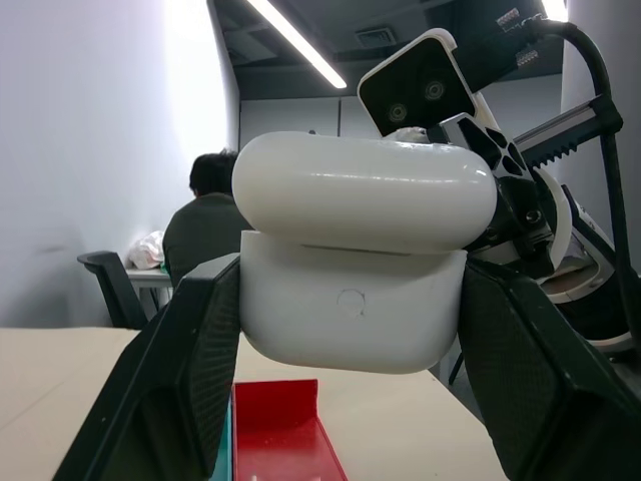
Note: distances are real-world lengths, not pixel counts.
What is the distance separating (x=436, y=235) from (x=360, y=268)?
1.9cm

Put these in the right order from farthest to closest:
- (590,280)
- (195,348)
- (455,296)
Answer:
(590,280) > (455,296) > (195,348)

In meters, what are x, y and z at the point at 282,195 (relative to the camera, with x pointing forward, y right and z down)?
(0.074, -0.006, -0.009)

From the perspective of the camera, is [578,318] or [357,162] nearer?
[357,162]

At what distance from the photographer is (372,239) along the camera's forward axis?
0.079 meters

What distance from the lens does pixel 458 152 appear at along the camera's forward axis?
8.0cm

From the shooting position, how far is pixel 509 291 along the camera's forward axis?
7.4 centimetres

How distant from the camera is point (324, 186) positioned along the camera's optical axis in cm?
7.3

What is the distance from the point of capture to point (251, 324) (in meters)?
0.089

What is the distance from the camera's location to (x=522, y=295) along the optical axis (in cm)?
7.2

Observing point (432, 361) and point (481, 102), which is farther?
point (481, 102)

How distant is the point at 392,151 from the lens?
0.077 metres

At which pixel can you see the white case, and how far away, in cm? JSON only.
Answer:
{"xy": [352, 320], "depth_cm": 8.7}

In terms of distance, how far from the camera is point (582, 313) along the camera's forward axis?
234 mm

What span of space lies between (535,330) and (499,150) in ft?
0.289

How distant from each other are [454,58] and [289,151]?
0.379ft

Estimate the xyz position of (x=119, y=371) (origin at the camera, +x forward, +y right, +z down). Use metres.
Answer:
(0.062, -0.032, 0.021)
